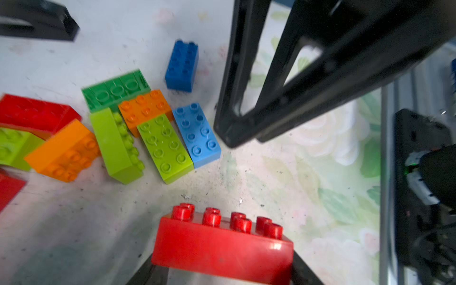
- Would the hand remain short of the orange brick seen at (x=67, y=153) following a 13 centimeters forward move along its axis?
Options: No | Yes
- No
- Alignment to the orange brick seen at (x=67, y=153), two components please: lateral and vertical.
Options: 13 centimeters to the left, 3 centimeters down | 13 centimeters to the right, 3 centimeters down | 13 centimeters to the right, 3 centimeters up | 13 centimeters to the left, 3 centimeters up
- 13 centimeters to the left, 3 centimeters up
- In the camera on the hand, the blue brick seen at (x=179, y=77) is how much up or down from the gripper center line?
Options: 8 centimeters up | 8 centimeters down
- 8 centimeters up
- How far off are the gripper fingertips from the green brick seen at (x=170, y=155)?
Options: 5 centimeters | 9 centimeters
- 9 centimeters
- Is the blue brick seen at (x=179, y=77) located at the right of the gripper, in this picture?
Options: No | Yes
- No
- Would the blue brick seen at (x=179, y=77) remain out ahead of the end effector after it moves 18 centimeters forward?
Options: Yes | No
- No
